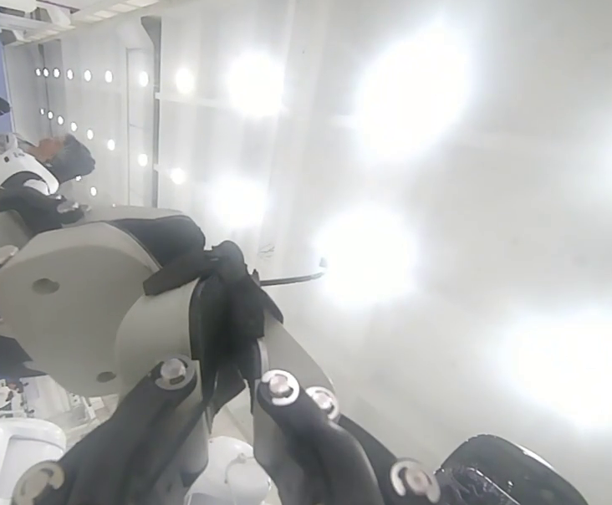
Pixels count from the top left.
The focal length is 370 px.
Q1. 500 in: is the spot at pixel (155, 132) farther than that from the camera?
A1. no

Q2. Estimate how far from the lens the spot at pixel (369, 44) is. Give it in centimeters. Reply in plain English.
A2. In camera coordinates, the spot at pixel (369, 44) has a depth of 454.4 cm.

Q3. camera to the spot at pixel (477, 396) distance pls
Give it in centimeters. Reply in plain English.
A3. Measured from the camera, the spot at pixel (477, 396) is 431.2 cm away.

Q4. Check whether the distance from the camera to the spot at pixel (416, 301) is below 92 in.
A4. no

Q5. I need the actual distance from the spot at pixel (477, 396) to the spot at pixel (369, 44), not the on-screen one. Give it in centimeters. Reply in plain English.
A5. The direct distance between the spot at pixel (477, 396) and the spot at pixel (369, 44) works out to 400.2 cm.

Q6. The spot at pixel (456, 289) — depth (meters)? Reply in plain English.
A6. The spot at pixel (456, 289) lies at roughly 4.351 m from the camera.

